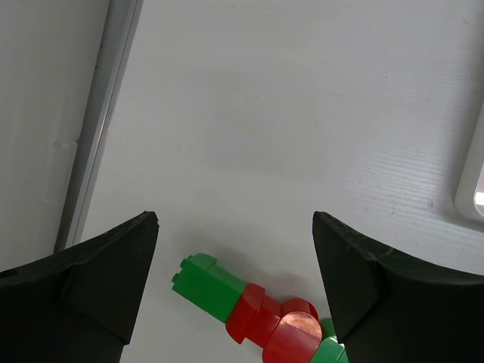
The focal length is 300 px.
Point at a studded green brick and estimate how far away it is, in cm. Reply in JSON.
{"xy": [202, 281], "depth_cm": 26.3}
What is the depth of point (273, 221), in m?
0.305
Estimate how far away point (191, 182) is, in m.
0.334
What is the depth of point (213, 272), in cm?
27.1
